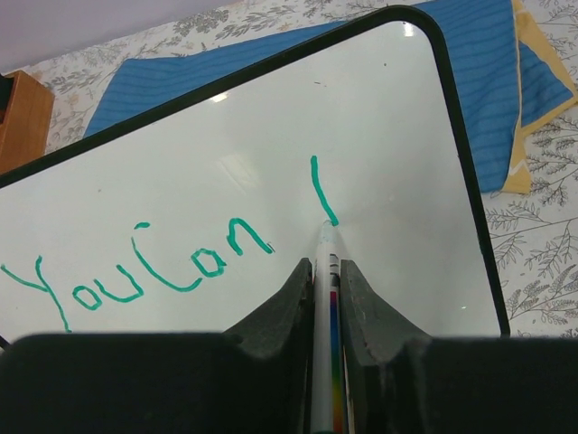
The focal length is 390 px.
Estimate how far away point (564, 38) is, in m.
0.363
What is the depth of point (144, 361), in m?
0.033
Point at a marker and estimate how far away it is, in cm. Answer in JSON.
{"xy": [328, 348], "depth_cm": 10.4}
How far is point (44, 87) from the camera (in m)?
0.515
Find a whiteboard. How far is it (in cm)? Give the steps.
Position in the image: (123, 208)
Edges: (3, 177), (473, 171)
Span in the image = √((473 - 3)² + (177 - 171)²) = 470 px
Real span ≈ 22.8 cm
Depth = focal length · real span / span in the image = 390 · 22.8 / 470 = 18.9 cm
